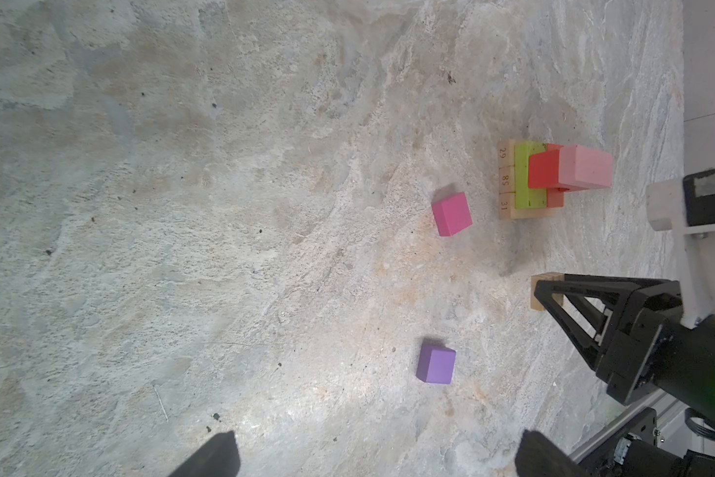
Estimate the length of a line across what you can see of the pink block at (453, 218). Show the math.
Real size ~ 3.1 cm
Opposite edges: (447, 197), (457, 232)
Size in the image = sqrt((457 - 447)**2 + (232 - 197)**2) = 36 px
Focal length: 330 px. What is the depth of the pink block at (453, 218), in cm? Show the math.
Depth = focal length * real size / size in the image = 330 * 3.1 / 36 = 28.4 cm
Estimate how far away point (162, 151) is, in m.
0.20
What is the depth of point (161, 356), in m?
0.20
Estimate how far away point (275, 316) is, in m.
0.24
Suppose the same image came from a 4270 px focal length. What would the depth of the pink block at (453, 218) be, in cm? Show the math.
Depth = focal length * real size / size in the image = 4270 * 3.1 / 36 = 367.7 cm
